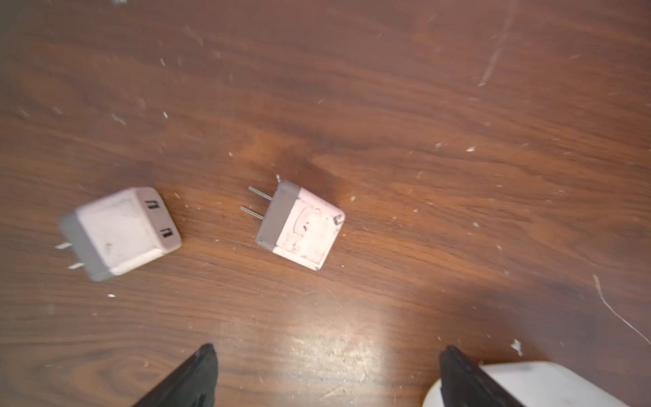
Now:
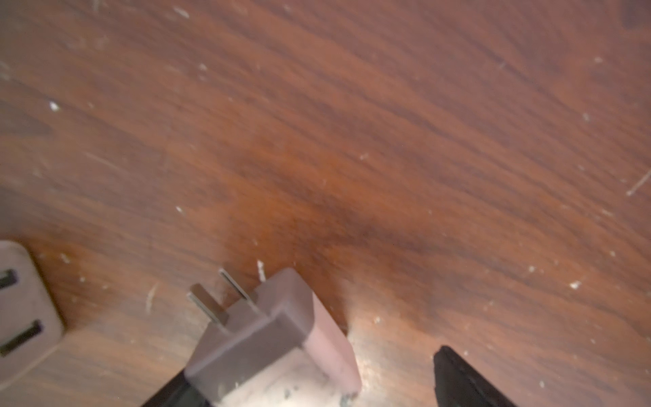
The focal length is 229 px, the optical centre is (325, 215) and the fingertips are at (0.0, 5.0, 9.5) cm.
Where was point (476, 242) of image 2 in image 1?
[398, 135]
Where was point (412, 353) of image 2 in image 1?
[380, 215]
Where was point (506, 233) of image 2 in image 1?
[414, 126]
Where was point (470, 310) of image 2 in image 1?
[408, 180]
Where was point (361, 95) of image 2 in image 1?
[310, 70]
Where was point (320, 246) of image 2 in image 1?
[308, 158]
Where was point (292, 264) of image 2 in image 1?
[295, 172]
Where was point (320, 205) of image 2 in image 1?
[303, 134]
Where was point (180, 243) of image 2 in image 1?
[233, 173]
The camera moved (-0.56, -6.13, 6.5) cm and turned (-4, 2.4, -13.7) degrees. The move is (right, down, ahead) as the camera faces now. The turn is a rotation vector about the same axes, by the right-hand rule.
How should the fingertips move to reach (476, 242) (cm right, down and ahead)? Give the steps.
Same point in image 1: (398, 135)
Lens distortion: small, but non-square pixels can throw off triangulation
Depth ≈ 9.5 cm
Right of the camera = (x - centre x) * depth / focal length = (476 - 325) * 9.5 / 229 = 6.3 cm
Down from the camera = (y - centre y) * depth / focal length = (242 - 215) * 9.5 / 229 = 1.1 cm
From the fingertips = (right, down, depth) - fingertips = (6.3, 1.1, 9.5) - (0.0, 5.0, 9.5) = (6.3, -3.9, 0.0) cm
Would closing now pinch that exact spot? no
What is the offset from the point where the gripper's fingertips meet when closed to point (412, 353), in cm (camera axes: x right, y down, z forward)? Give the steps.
Same point in image 1: (380, 215)
Lens distortion: small
With the camera's turn undone = (380, 215) rotated by (4, -2.4, 13.7) degrees = (370, 211)
Shift in y = 211 - 353 = -142 px
Pixels from centre = 211 - 215 = -4 px
Depth = (focal length * move down - pixels from centre * move ahead) / shift = (229 * (-6.13) - (-4) * 6.5) / (-142) = (-1403.77 - (-26)) / (-142) = -1377.77 / (-142) = 9.7 cm
Right of the camera ≈ 3.7 cm
Down from the camera ≈ 5.4 cm
From the fingertips = (right, down, depth) - fingertips = (3.7, 5.4, 9.7) - (0.0, 5.0, 9.5) = (3.7, 0.4, 0.2) cm
Would closing now pinch that exact spot? maybe
